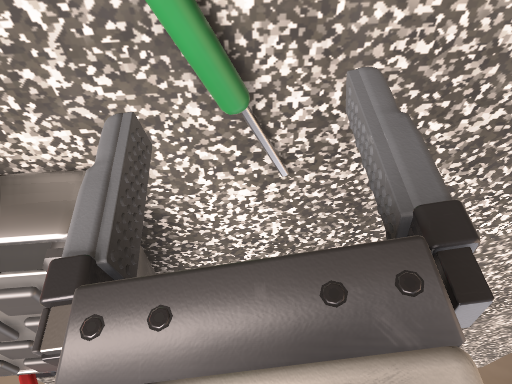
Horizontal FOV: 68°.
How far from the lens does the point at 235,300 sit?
0.068 m

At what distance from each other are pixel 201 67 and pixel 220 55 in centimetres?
1.1

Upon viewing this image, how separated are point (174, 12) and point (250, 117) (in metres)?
0.079

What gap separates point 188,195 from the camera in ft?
0.954

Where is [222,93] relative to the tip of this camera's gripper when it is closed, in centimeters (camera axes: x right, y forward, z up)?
(-1.3, 6.7, 2.3)

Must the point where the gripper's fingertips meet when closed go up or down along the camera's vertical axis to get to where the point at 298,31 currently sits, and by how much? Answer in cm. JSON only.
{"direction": "up", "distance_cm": 5.3}

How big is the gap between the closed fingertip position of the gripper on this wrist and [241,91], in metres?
0.076

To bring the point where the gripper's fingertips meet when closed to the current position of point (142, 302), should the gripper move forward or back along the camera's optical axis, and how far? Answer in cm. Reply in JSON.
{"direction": "back", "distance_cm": 5.6}

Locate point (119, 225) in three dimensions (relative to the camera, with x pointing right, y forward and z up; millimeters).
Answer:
(-36, 99, -9)

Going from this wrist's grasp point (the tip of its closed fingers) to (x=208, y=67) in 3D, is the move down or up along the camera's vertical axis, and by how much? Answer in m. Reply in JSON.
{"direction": "up", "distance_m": 0.032}

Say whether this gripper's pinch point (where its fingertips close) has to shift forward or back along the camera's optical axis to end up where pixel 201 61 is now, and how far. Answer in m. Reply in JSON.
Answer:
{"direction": "forward", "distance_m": 0.051}

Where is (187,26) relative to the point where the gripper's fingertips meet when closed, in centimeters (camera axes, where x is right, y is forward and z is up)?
(-2.5, 3.8, 4.5)

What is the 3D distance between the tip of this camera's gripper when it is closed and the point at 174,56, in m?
0.089

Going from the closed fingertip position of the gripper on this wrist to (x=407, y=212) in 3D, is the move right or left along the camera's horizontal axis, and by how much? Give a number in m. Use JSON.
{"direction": "right", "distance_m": 0.039}

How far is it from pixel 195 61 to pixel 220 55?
1.2 cm

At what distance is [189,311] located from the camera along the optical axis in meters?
0.068

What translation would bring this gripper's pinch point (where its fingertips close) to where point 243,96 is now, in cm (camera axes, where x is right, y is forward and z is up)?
(-0.2, 7.4, 2.3)

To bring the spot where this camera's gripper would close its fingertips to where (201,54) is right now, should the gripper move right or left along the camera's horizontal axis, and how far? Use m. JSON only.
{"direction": "left", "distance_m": 0.021}

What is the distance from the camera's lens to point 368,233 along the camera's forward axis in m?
0.360

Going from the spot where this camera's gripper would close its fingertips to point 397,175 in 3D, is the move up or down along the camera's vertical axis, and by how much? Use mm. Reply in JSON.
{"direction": "down", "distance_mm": 24}
